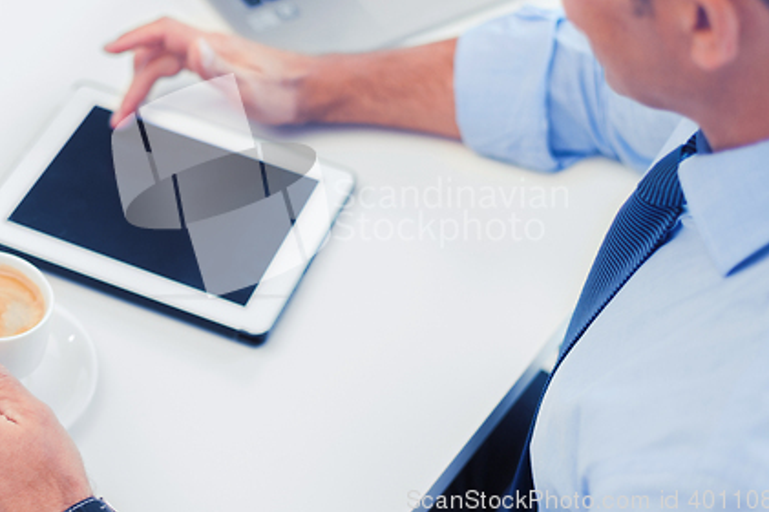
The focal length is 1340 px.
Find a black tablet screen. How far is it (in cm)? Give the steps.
Position in the image: (105, 220)
Edge pixels: (35, 187), (276, 249)
Size in pixels = sqrt((276 - 35)**2 + (249 - 187)**2) = 249 px
Actual size ~ 18.6 cm
Distance from the camera = focal length * actual size / size in pixels = 1340 * 18.6 / 249 = 100.1 cm
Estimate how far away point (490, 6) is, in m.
1.226
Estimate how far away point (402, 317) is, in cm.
100.4
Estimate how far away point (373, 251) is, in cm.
104.2
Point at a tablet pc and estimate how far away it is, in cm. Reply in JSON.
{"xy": [181, 242], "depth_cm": 100.3}
